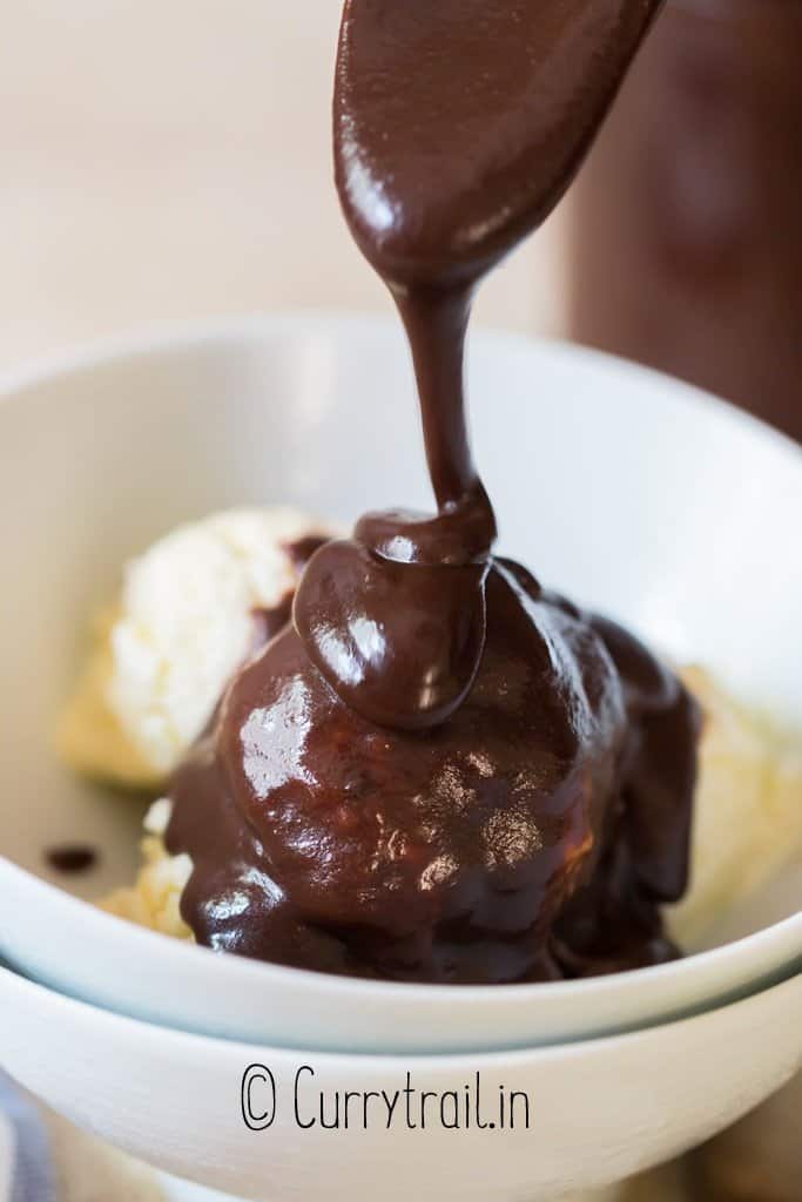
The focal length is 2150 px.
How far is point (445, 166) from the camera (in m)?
0.247
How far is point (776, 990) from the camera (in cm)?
25.6
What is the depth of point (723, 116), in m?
0.365
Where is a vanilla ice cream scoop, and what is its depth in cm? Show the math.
Location: (179, 641)
Opposite edges: (85, 772), (274, 508)
Span in the image = sqrt((274 - 85)**2 + (772 - 508)**2) = 325 px
Actual span ~ 5.0 cm
Distance from the camera = focal length * actual span / span in the image = 2150 * 5.0 / 325 = 33.1 cm
